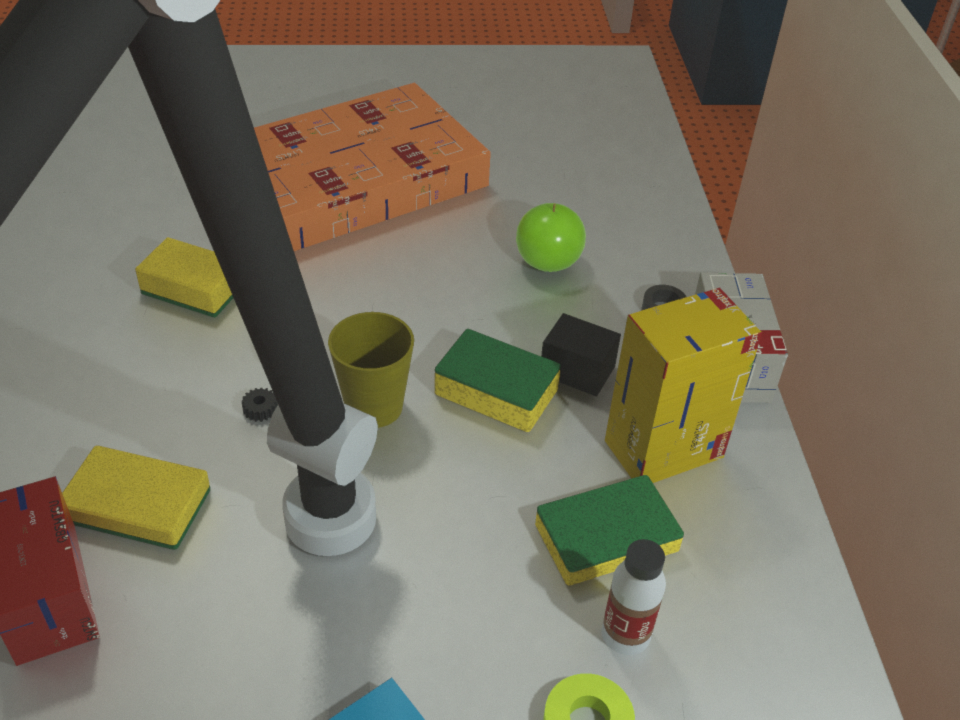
Who's farther from the camera here, point x=477, y=497 or point x=227, y=31?
Options: point x=477, y=497 | point x=227, y=31

point x=227, y=31

Less than 0.6 m between the lens and the box located at x=582, y=353?
Options: Yes | No

No

Tell me the distance from the viewpoint to the sponge located at x=136, y=496.
Options: 0.96 m | 0.67 m

0.96 m

How far is point x=732, y=253 from me, looking through this camera?
Options: 1.07 m | 1.92 m

1.92 m

